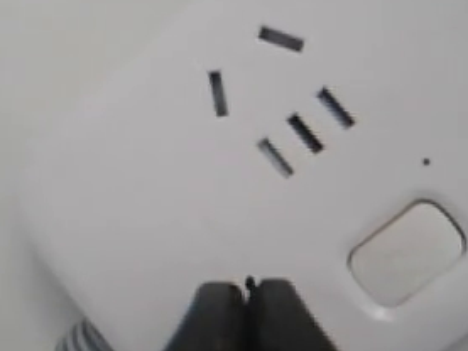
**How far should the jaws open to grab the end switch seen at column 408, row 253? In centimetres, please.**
1.1 cm

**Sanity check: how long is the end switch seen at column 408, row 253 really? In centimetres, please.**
1.8 cm

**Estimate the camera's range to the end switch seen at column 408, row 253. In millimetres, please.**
127 mm

